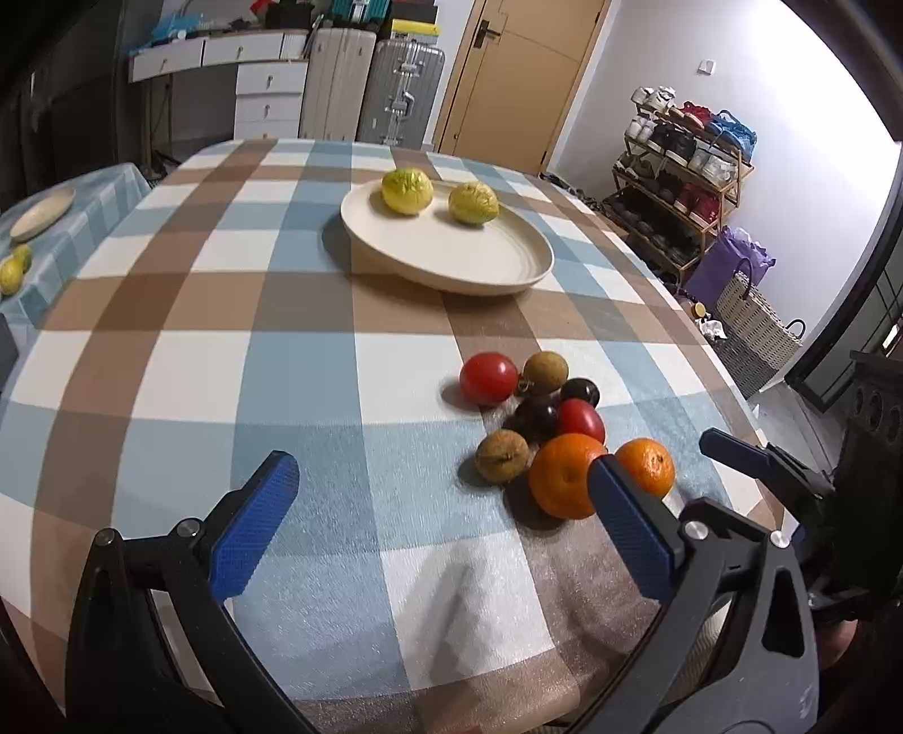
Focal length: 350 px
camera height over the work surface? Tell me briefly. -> The camera is at 6.0 inches.
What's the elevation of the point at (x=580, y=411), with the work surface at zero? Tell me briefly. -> It's 1.0 inches up.
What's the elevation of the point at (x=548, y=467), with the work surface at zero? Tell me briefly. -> Its height is 1.1 inches.
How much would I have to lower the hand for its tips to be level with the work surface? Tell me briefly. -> The tips are 1.5 inches up.
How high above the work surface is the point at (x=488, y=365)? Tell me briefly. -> Its height is 1.0 inches.
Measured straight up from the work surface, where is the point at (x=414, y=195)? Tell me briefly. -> Its height is 1.2 inches.
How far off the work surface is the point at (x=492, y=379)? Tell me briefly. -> It's 0.9 inches up.
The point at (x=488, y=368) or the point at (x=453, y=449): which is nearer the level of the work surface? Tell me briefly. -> The point at (x=453, y=449) is lower.
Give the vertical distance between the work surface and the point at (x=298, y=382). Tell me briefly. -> Its height is 0.0 inches.
